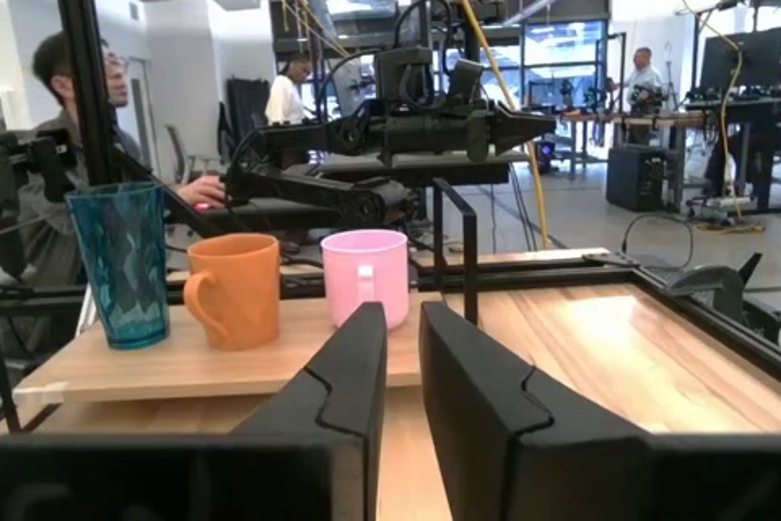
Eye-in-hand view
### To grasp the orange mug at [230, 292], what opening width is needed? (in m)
0.091 metres.

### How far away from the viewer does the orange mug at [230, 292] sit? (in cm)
48.4 centimetres.

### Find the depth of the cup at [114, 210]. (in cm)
49.1 centimetres.

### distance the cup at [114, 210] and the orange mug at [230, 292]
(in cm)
13.3 centimetres.

